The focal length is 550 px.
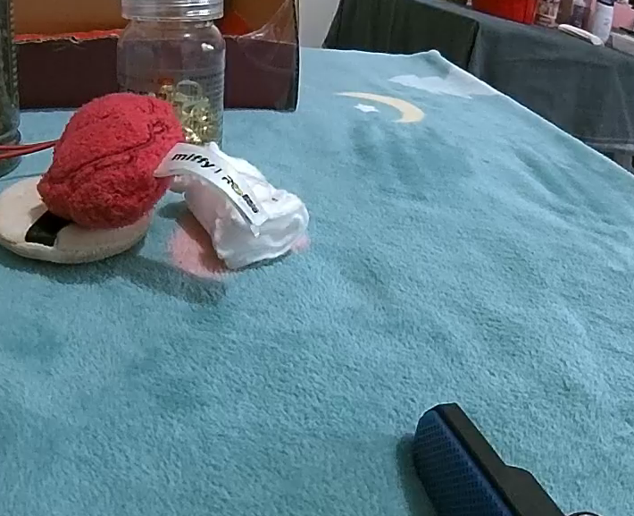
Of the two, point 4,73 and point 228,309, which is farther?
point 4,73

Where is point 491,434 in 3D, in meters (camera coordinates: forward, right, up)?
(0.121, 0.043, -0.040)

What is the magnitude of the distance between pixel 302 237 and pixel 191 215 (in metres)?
0.04

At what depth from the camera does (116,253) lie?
153 mm

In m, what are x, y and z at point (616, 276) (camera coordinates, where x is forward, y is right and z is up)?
(0.195, 0.120, -0.007)

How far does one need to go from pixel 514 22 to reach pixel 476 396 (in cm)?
102.6

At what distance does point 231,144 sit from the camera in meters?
0.26

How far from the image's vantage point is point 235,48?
276 mm

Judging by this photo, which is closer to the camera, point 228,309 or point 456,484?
point 456,484

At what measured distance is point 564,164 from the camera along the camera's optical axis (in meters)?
0.31

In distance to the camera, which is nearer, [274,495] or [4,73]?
[274,495]

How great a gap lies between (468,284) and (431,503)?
0.284ft

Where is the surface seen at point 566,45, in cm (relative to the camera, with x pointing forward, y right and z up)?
(82.6, 44.5, 34.8)

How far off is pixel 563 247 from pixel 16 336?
0.20 meters

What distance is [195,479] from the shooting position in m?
0.10

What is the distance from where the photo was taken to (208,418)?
112 millimetres

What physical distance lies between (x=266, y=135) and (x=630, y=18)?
1.42 metres

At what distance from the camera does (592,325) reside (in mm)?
165

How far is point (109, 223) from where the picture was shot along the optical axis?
0.455 feet

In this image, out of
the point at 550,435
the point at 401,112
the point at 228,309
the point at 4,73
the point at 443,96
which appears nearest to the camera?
the point at 550,435

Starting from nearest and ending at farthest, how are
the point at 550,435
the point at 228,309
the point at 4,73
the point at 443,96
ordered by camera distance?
the point at 550,435 → the point at 228,309 → the point at 4,73 → the point at 443,96

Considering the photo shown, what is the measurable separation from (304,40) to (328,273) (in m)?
1.33

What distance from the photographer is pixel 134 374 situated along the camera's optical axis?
119 millimetres
